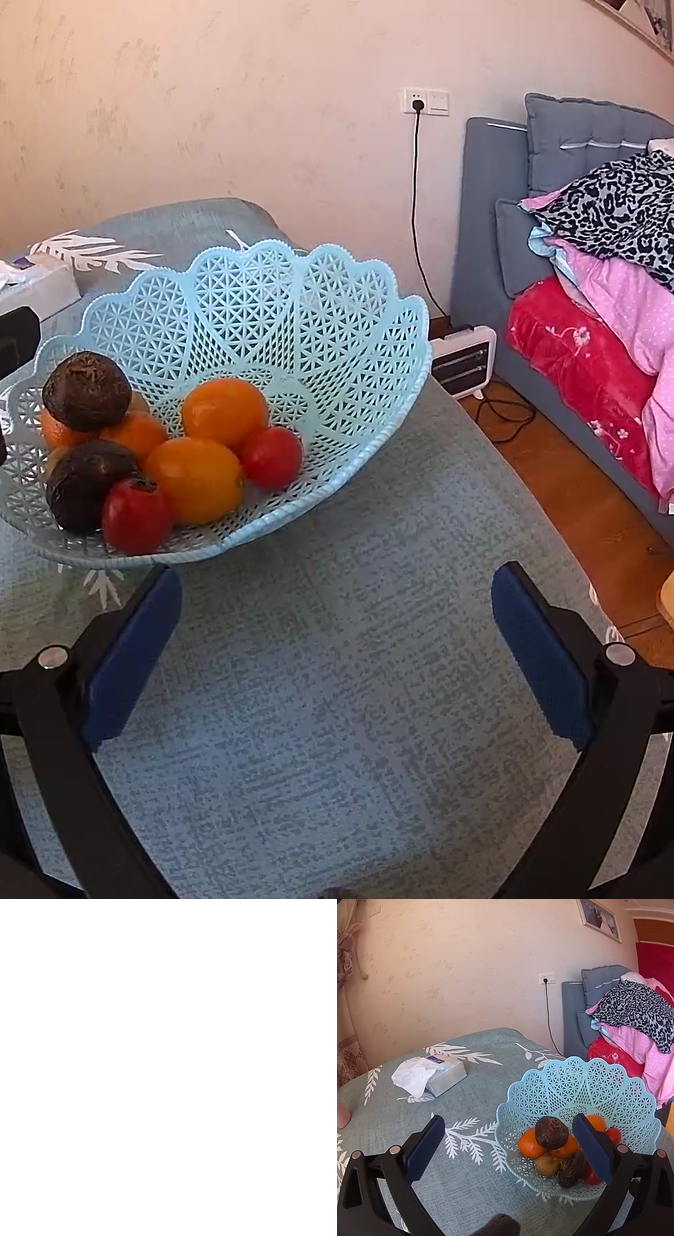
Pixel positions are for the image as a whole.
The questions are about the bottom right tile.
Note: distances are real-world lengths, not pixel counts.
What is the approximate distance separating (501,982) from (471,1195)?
1.198m

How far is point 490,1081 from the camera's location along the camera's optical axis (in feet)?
1.103

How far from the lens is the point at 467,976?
0.937m

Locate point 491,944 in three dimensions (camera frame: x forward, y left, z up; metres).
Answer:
(0.894, 0.107, 0.886)

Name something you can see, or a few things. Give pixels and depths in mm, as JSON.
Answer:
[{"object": "brownish pear-like fruit", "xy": [546, 1165], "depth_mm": 140}, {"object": "tissue box", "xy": [445, 1075], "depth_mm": 318}, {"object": "dark wrinkled fruit", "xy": [552, 1132], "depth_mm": 145}, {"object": "light blue lattice basket", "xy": [588, 1085], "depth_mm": 240}]

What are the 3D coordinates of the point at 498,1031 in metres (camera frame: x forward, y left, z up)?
(0.530, 0.025, 0.122)

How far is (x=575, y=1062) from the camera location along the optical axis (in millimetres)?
249

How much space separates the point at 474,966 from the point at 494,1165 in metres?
1.126

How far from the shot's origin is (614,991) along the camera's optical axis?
3.664 feet

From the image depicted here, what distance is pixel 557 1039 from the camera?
59.58 inches

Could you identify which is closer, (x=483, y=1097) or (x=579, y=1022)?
(x=483, y=1097)

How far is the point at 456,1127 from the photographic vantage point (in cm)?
24.0

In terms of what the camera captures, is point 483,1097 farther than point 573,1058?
Yes

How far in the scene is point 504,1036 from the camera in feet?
1.646

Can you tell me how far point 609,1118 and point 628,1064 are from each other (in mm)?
1089

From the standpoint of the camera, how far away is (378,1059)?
0.849 m

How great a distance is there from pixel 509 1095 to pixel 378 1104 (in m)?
0.340

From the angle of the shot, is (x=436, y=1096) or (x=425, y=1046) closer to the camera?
(x=436, y=1096)
